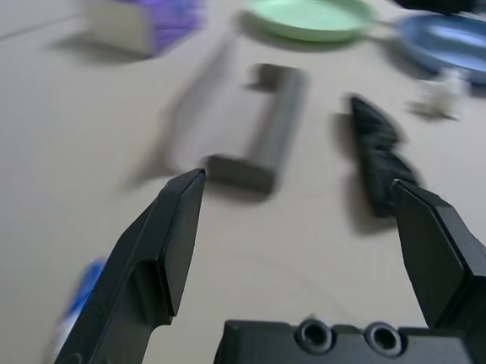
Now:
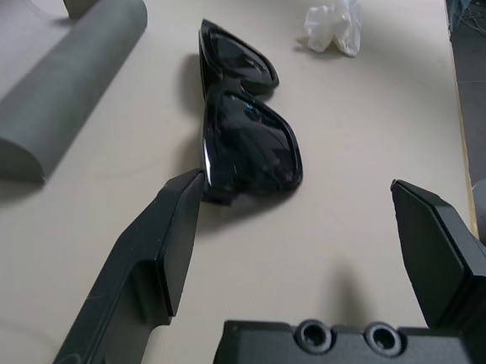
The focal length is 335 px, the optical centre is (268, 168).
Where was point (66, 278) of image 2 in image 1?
[298, 253]
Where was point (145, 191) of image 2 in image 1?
[330, 208]
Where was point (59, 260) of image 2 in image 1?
[292, 243]
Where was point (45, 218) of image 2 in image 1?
[278, 219]
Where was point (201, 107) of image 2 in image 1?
[356, 153]
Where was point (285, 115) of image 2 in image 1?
[412, 164]
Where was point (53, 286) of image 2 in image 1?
[292, 257]
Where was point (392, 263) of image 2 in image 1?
out of view
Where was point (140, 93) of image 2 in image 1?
[312, 142]
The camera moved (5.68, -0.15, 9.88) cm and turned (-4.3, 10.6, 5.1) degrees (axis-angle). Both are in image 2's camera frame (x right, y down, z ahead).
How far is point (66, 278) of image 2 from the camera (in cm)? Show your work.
In image 1: (298, 253)
Lens distortion: small
Without the rotation = (298, 253) rotated by (4.3, -10.6, -5.1) degrees = (242, 226)
Disparity in x = 242 − 66 = 176 px
Pixels from centre = 242 − 268 = -26 px
Depth = (focal length × move right − pixels from centre × move ahead) / disparity = (335 × 5.68 − (-26) × 9.88) / 176 = (1902.8 − (-256.88)) / 176 = 2159.68 / 176 = 12.3 cm
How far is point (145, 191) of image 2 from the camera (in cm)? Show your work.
In image 1: (330, 208)
Lens distortion: small
Without the rotation = (330, 208) rotated by (4.3, -10.6, -5.1) degrees = (269, 179)
Disparity in x = 269 − 145 = 124 px
Pixels from centre = 269 − 268 = 1 px
Depth = (focal length × move right − pixels from centre × move ahead) / disparity = (335 × 5.68 − 1 × 9.88) / 124 = (1902.8 − 9.88) / 124 = 1892.92 / 124 = 15.3 cm
